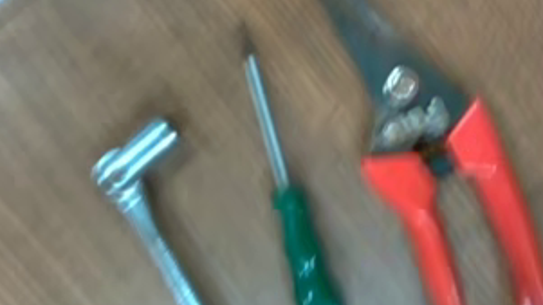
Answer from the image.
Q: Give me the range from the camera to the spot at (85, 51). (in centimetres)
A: Approximately 22.1 centimetres.
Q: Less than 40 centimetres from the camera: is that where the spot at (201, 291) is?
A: Yep.
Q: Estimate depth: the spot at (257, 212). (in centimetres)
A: Approximately 23.7 centimetres.
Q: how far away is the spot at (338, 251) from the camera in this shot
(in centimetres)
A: Approximately 24.2 centimetres.
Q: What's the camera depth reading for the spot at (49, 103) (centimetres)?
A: Approximately 22.5 centimetres.
